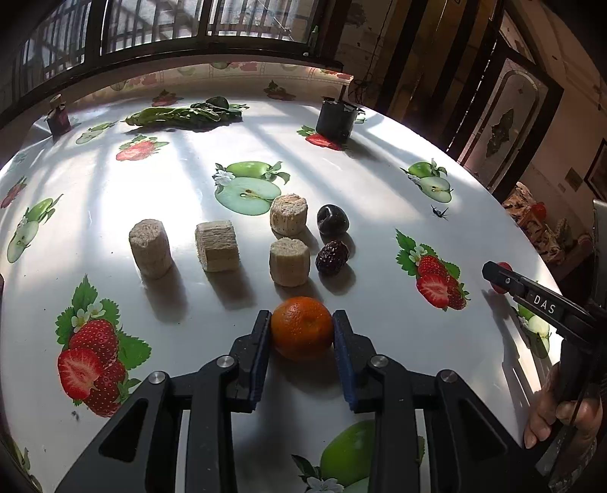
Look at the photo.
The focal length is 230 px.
width of the dark wrinkled date: 2.6 centimetres
spatial distance the black cylindrical motor seen at (337, 119) to the white fruit-print tablecloth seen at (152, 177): 26.5 centimetres
dist the orange tangerine seen at (302, 327) to the dark plum seen at (332, 219): 9.6 centimetres
